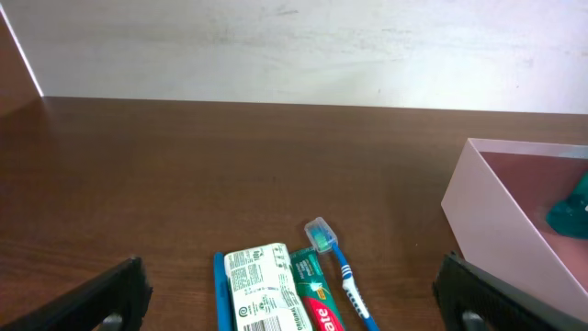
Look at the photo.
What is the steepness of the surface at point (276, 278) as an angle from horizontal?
about 13 degrees

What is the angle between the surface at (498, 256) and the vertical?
about 0 degrees

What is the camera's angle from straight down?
about 55 degrees

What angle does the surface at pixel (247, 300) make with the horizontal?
about 8 degrees

